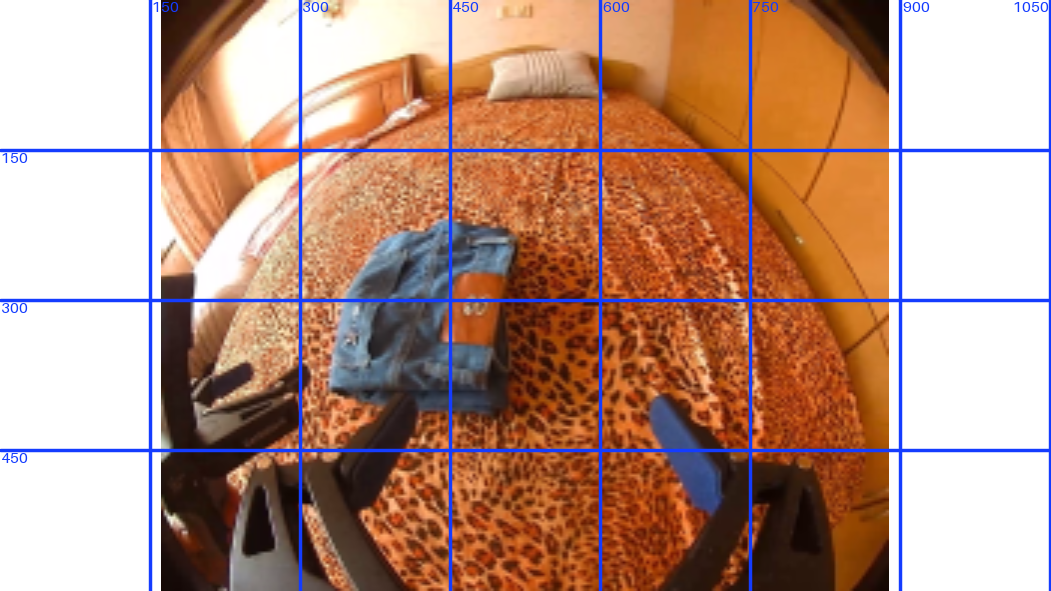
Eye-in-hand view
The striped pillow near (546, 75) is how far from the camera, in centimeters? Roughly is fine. about 90 centimeters
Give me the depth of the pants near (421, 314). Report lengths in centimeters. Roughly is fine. about 27 centimeters
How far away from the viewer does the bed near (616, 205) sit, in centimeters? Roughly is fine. about 43 centimeters
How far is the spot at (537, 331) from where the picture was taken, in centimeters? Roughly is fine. about 30 centimeters
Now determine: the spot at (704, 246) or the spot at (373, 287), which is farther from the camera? the spot at (704, 246)
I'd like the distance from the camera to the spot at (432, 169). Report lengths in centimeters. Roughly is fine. about 56 centimeters
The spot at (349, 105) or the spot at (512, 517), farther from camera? the spot at (349, 105)
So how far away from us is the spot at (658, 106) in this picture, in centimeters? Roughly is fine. about 121 centimeters
